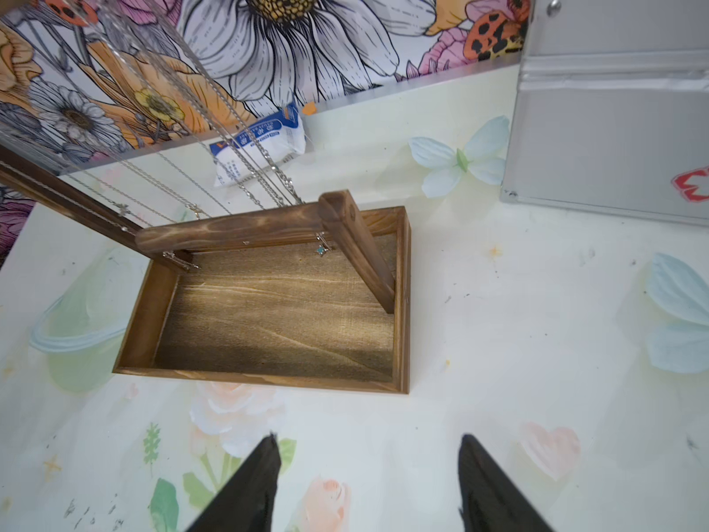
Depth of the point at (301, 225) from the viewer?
Approx. 16.1 centimetres

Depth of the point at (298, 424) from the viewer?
Approx. 26.7 centimetres

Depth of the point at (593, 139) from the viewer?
Approx. 19.4 centimetres

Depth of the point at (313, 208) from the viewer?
Approx. 15.7 centimetres

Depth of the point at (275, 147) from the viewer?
Approx. 38.3 centimetres

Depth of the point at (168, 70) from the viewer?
Approx. 44.0 centimetres

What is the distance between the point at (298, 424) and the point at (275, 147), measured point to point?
Approx. 29.9 centimetres

